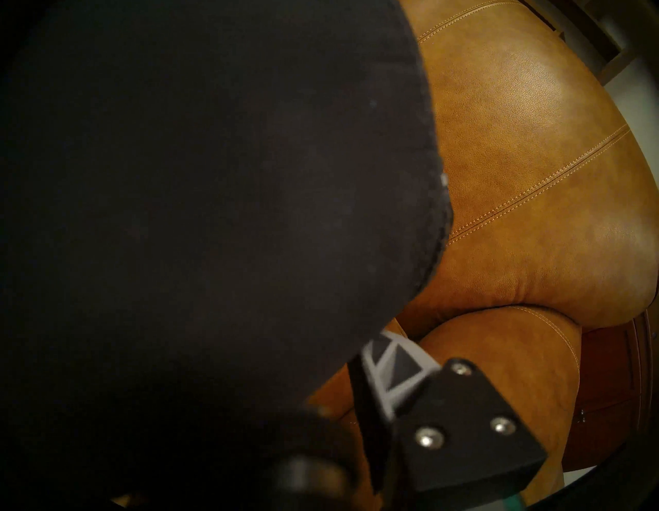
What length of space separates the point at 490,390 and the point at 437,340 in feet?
0.938

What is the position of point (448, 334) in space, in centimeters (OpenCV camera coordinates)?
(16.4, 11.5, 32.1)

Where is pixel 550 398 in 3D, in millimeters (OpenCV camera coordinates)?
(247, 164, 217)

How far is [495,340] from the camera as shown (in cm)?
28.3

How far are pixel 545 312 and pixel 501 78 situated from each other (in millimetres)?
349

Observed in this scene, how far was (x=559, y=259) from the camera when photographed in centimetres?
29.0

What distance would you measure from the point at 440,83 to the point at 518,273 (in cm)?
29.2

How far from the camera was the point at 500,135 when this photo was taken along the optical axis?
30.0 cm

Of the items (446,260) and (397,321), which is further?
(397,321)

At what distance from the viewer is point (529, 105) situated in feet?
0.920

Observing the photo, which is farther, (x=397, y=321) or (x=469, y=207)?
(x=397, y=321)

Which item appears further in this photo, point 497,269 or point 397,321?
point 397,321

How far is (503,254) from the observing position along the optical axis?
31.8 cm

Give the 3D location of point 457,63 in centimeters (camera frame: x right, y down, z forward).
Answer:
(19.1, -27.0, 31.8)

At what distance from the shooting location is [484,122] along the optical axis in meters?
0.308

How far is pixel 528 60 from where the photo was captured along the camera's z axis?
0.907 feet

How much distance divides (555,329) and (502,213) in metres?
0.195

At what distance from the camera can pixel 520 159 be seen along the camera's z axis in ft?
0.955

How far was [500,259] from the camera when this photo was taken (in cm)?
32.1

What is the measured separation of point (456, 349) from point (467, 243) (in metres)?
0.144

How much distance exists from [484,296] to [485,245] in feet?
0.260
